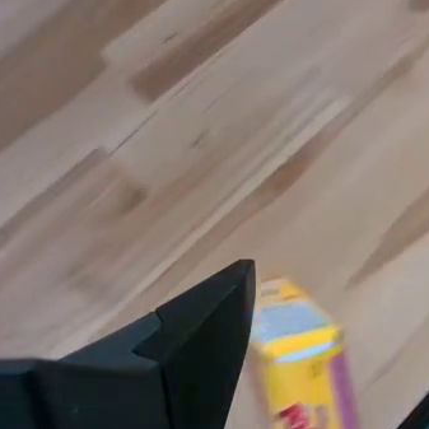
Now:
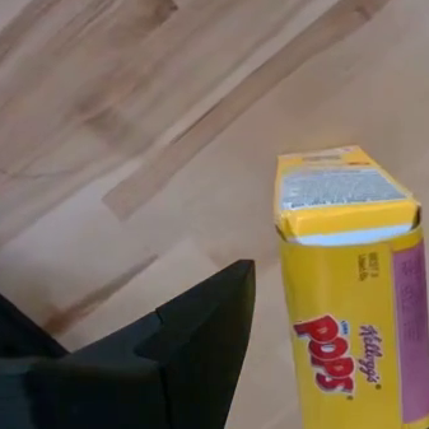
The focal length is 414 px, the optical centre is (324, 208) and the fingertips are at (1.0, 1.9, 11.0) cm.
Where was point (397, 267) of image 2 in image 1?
[332, 368]
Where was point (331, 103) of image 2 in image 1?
[263, 250]
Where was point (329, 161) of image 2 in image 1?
[271, 296]
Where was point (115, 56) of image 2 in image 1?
[97, 235]
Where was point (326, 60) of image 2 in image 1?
[256, 222]
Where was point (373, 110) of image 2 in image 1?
[294, 251]
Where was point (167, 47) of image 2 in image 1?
[137, 226]
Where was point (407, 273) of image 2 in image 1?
[338, 370]
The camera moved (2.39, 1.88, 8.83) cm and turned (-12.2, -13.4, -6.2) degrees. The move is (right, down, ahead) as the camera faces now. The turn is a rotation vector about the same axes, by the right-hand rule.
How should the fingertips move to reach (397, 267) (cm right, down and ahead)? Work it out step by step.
Match in image 1: (332, 368)
Lens distortion: small, but the parallax is too slight for a reliable depth
Estimated depth ≈ 10.6 cm
Right of the camera = (x - centre x) · depth / focal length = (397 - 324) · 10.6 / 414 = 1.9 cm
Down from the camera = (y - centre y) · depth / focal length = (267 - 208) · 10.6 / 414 = 1.5 cm
Offset = (right, down, depth) - fingertips = (1.9, 1.5, 10.6) - (1.0, 1.9, 11.0) = (0.9, -0.4, -0.4) cm
Would the fingertips close on that exact spot? yes
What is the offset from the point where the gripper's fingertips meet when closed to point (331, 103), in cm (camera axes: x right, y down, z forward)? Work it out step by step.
Match in image 1: (263, 250)
Lens distortion: small
Without the rotation = (263, 250) rotated by (12.2, 13.4, 6.2) degrees = (361, 160)
Shift in y = 160 - 103 = 57 px
Pixels from centre = 160 - 208 = -48 px
Depth = (focal length · move down - pixels from centre · move ahead) / shift = (414 · 1.88 - (-48) · 8.83) / 57 = (778.32 - (-423.84)) / 57 = 1202.16 / 57 = 21.1 cm
Right of the camera = (x - centre x) · depth / focal length = (331 - 324) · 21.1 / 414 = 0.4 cm
Down from the camera = (y - centre y) · depth / focal length = (103 - 208) · 21.1 / 414 = -5.4 cm
Offset = (right, down, depth) - fingertips = (0.4, -5.4, 21.1) - (1.0, 1.9, 11.0) = (-0.6, -7.3, 10.1) cm
Would the fingertips close on that exact spot? no
